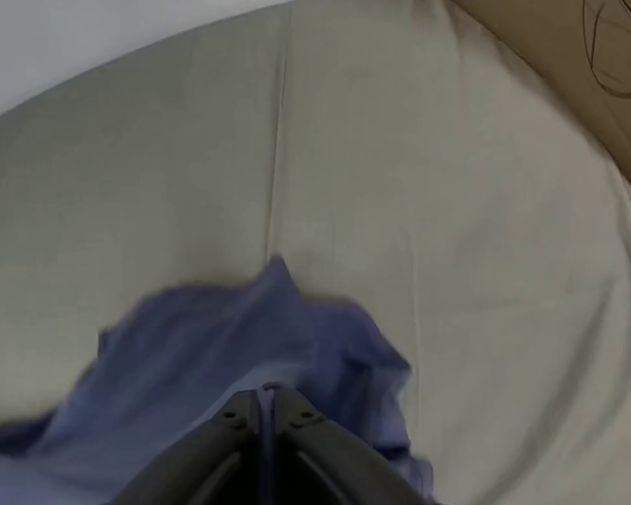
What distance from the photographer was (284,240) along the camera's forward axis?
0.918 feet

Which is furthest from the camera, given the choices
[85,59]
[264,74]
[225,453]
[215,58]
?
[85,59]

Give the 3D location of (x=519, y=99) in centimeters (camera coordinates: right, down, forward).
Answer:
(22.8, -16.2, 34.5)

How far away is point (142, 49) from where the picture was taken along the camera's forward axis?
1.680ft

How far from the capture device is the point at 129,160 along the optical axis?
35.5 centimetres

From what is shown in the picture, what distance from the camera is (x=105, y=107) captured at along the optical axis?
42.7 centimetres

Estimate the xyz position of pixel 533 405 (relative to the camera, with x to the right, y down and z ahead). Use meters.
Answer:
(0.142, 0.096, 0.199)

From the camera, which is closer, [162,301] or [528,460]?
[528,460]

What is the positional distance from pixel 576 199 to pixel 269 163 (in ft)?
0.915

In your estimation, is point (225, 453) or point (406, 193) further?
point (406, 193)

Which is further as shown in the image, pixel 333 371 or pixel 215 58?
pixel 215 58

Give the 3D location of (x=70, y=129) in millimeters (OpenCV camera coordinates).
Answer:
(-336, -172, 414)

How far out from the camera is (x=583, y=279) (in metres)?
0.237

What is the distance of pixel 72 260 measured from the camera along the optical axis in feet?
0.961

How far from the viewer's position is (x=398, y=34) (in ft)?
1.413

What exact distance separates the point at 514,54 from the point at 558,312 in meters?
0.349

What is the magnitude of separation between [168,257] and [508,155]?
0.314m

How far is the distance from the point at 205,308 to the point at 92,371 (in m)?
0.101

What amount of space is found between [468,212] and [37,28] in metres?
0.703

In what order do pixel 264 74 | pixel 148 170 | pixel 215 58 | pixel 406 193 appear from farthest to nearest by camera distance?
pixel 215 58 > pixel 264 74 > pixel 148 170 > pixel 406 193

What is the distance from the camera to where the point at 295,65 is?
0.410 m

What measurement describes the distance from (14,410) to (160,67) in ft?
1.570

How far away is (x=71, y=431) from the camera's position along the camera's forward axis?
20.6cm
